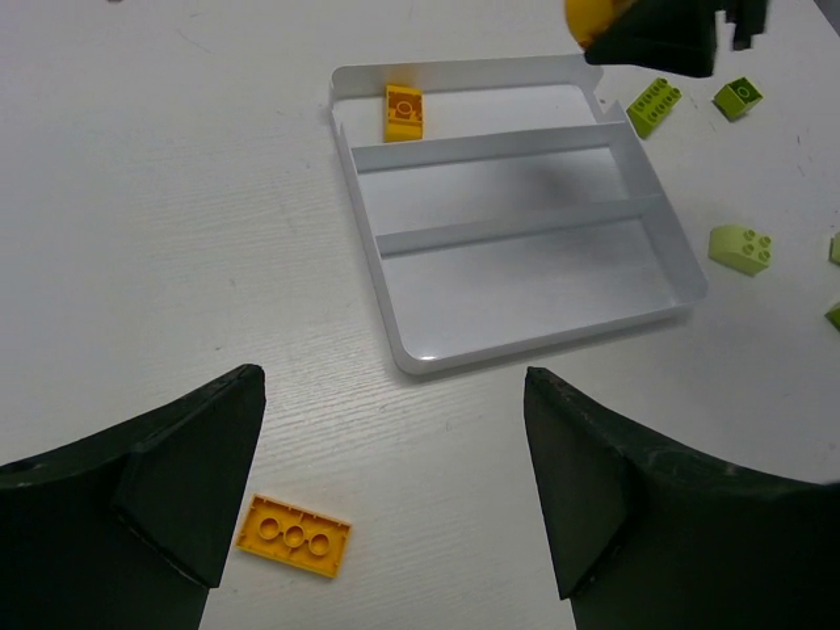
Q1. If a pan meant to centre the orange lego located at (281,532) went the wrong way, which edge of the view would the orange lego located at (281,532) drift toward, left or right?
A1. left

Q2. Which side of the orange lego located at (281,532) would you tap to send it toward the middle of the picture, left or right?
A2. left

